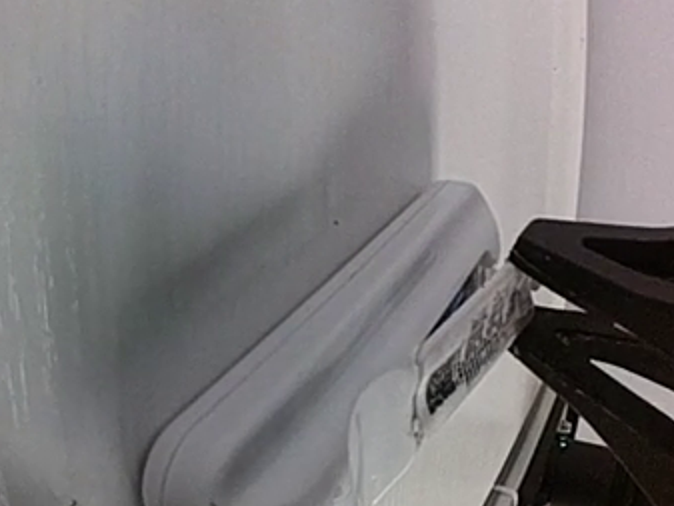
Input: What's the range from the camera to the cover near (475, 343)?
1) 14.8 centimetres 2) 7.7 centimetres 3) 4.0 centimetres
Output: 1
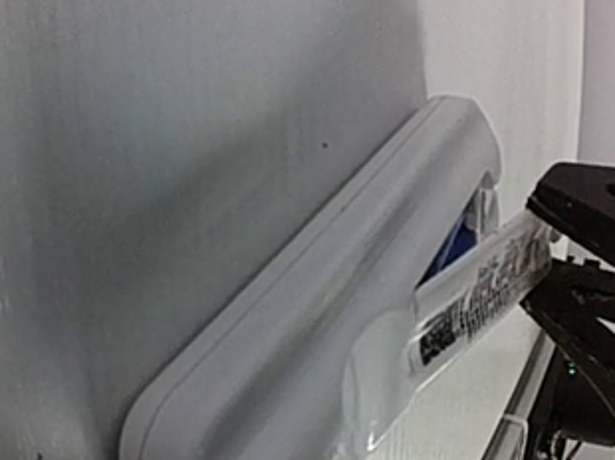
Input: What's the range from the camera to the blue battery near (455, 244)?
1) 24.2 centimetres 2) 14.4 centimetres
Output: 2
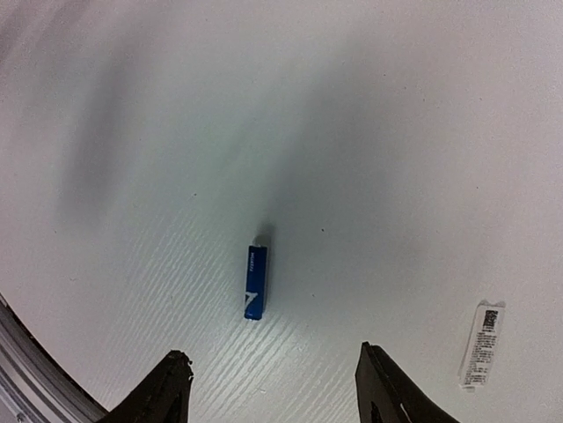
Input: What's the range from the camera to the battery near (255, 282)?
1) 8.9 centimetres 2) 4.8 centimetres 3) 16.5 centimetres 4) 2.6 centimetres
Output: 3
